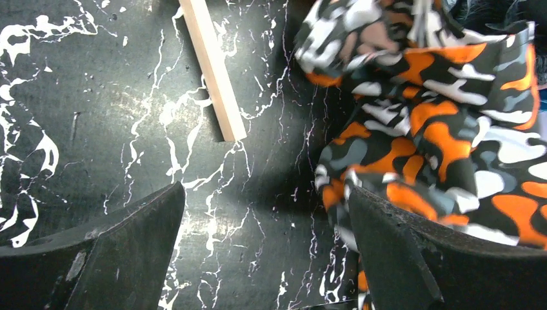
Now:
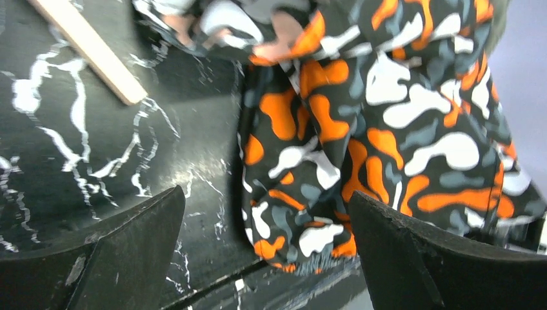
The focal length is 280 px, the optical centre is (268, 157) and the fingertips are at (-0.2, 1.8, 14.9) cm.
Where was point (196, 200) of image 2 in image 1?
[245, 233]
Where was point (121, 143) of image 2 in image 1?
[210, 167]
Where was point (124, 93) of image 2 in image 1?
[233, 131]
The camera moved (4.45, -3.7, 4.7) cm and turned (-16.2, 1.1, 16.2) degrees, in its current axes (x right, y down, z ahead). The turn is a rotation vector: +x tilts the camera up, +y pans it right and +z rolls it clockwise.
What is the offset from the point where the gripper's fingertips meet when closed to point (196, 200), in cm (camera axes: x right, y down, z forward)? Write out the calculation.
In image 1: (245, 233)
Lens distortion: small
Corrected for the turn = (245, 233) rotated by (16.2, -1.1, -16.2) degrees = (251, 157)
Disparity in x = 251 − 196 = 55 px
Pixels from centre = 251 − 268 = -17 px
Depth = (focal length × move right − pixels from centre × move ahead) ÷ disparity = (280 × 4.45 − (-17) × 4.7) ÷ 55 = (1246 − (-79.9)) ÷ 55 = 1325.9 ÷ 55 = 24.1 cm
Right of the camera = (x − centre x) × depth ÷ focal length = (196 − 268) × 24.1 ÷ 280 = -6.2 cm
Down from the camera = (y − centre y) × depth ÷ focal length = (200 − 157) × 24.1 ÷ 280 = 3.7 cm
Offset = (right, down, depth) − fingertips = (-6.2, 3.7, 24.1) − (-0.2, 1.8, 14.9) = (-6.0, 1.9, 9.2) cm
Between the fingers? no
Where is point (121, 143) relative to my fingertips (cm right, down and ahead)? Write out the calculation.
In image 1: (210, 167)
Lens distortion: small
Corrected for the turn = (210, 167) rotated by (16.2, -1.1, -16.2) degrees = (197, 105)
Disparity in x = 197 − 121 = 76 px
Pixels from centre = 197 − 268 = -71 px
Depth = (focal length × move right − pixels from centre × move ahead) ÷ disparity = (280 × 4.45 − (-71) × 4.7) ÷ 76 = (1246 − (-333.7)) ÷ 76 = 1579.7 ÷ 76 = 20.8 cm
Right of the camera = (x − centre x) × depth ÷ focal length = (121 − 268) × 20.8 ÷ 280 = -10.9 cm
Down from the camera = (y − centre y) × depth ÷ focal length = (143 − 157) × 20.8 ÷ 280 = -1.0 cm
Offset = (right, down, depth) − fingertips = (-10.9, -1.0, 20.8) − (-0.2, 1.8, 14.9) = (-10.7, -2.8, 5.9) cm
Between the fingers? no
